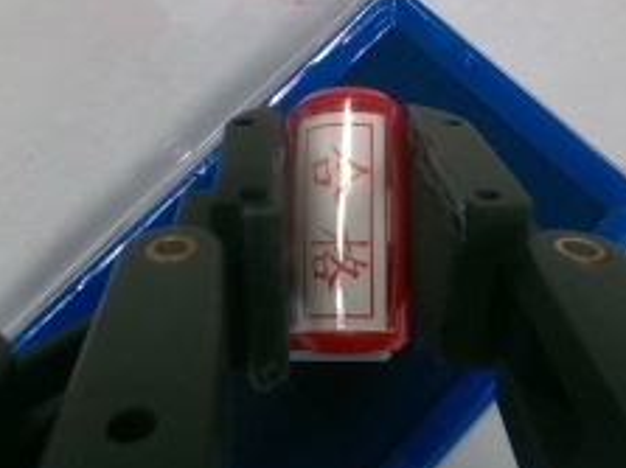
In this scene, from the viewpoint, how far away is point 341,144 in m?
0.11

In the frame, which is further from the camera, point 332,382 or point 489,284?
point 332,382

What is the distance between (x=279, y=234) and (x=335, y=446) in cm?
6.4

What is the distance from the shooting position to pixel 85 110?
0.16 m

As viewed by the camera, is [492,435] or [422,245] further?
[492,435]

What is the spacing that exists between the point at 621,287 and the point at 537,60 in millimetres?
103

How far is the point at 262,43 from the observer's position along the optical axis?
160 mm

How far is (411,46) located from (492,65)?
2.0cm

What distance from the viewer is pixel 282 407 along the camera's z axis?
131mm

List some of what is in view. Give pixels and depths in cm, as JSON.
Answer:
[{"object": "stamp", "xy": [343, 225], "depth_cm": 10.4}]

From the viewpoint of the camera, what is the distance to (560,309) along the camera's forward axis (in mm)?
70

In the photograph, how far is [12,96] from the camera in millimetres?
158

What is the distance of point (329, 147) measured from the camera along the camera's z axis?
0.11 meters

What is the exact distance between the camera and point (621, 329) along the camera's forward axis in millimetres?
67

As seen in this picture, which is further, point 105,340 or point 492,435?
point 492,435

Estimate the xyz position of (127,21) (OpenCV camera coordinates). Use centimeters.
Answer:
(-5.0, -5.8, 16.2)

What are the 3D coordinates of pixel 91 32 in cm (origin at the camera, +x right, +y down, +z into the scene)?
(-6.0, -5.5, 16.1)

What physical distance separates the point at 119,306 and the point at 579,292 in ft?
0.17
